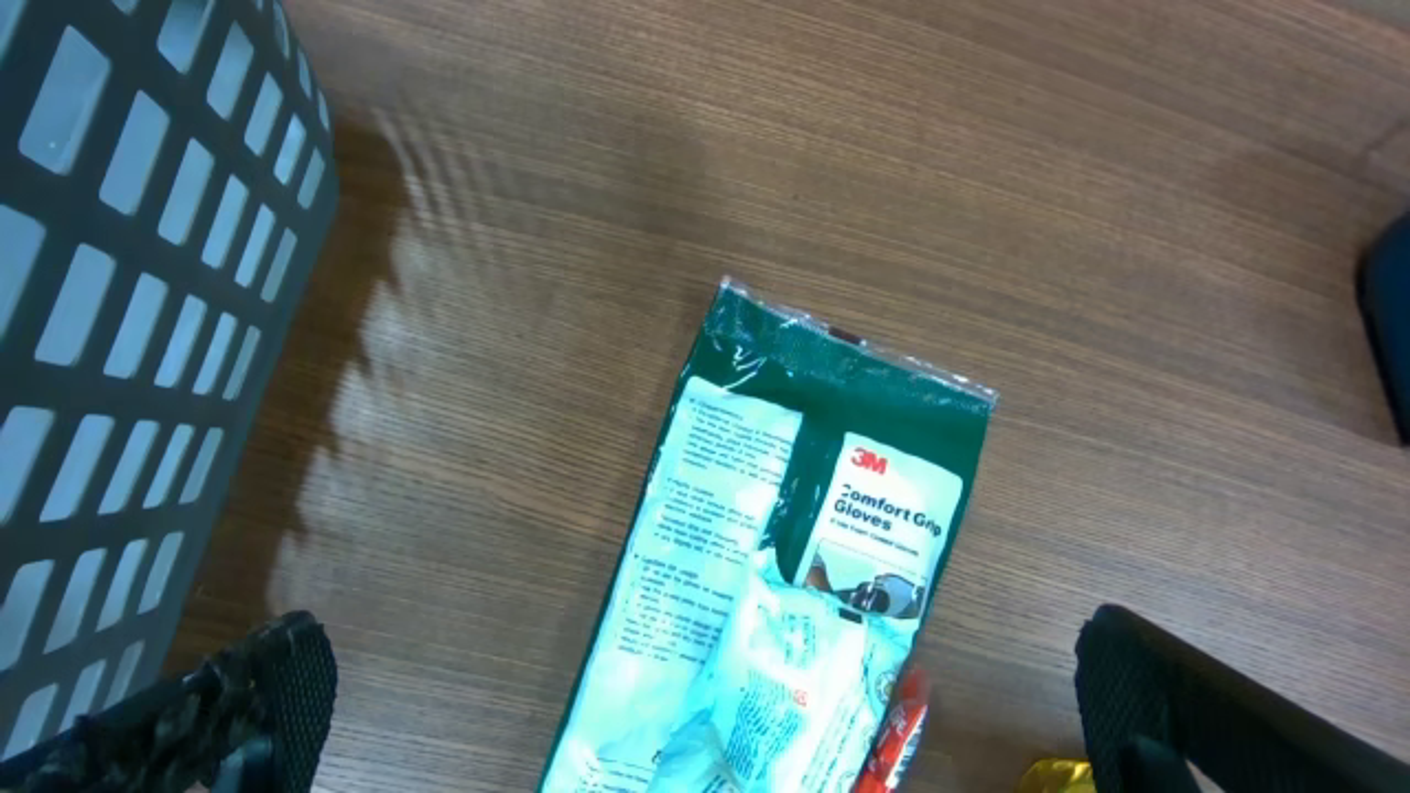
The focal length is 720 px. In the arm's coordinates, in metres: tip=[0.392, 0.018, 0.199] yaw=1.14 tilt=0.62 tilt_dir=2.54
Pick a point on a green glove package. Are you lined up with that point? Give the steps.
Green glove package: pixel (809, 481)
Going straight down, the gripper lands at: (644, 552)
Gap right in the image ≈ 0.068 m
Gap up in the image ≈ 0.030 m
Image right, in the arm's axes = (cos(yaw), sin(yaw)) = (cos(1.14), sin(1.14)) = (0.418, 0.909)
Image up, in the arm's axes = (-sin(yaw), cos(yaw)) = (-0.909, 0.418)
Move = gap right · image right + gap up · image up = 0.068 · (0.418, 0.909) + 0.030 · (-0.909, 0.418) = (0.001, 0.074) m
New position = tip + move = (0.392, 0.018) + (0.001, 0.074) = (0.393, 0.092) m
Length of the move = √(0.001² + 0.074²) = 0.074 m
Lined up (within 0.02 m)? 0.074 ≥ 0.02, so no
